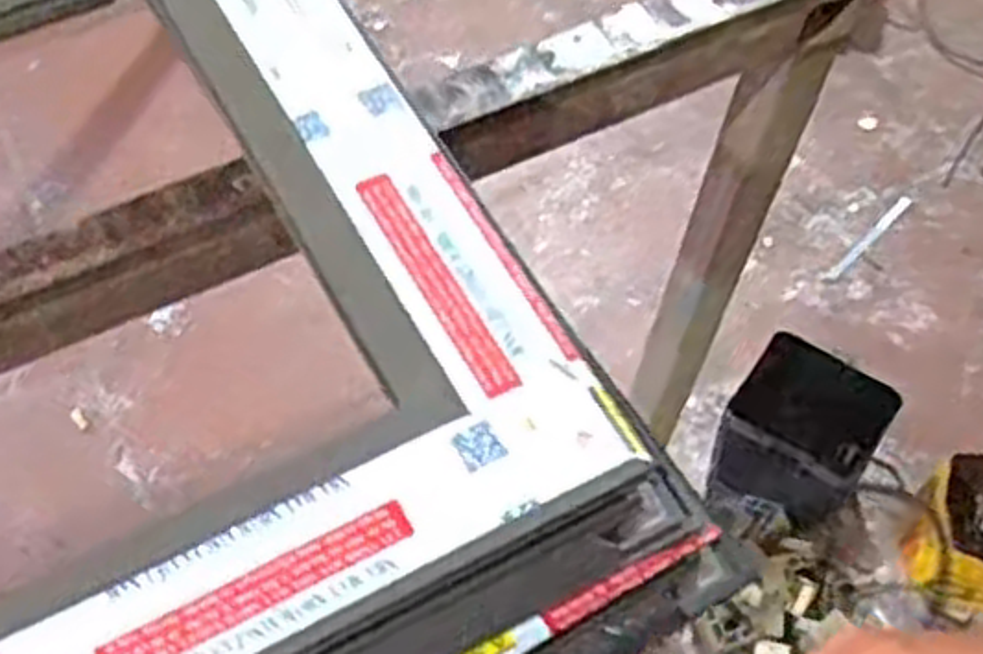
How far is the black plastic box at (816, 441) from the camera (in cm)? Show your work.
Opposite edges: (802, 338), (712, 500)
Actual size ≈ 21.4 cm
Size in pixels = sqrt((802 - 712)^2 + (500 - 338)^2) = 185 px
Focal length ≈ 1250 px
Depth = focal length * actual size / size in pixels = 1250 * 21.4 / 185 = 144.6 cm
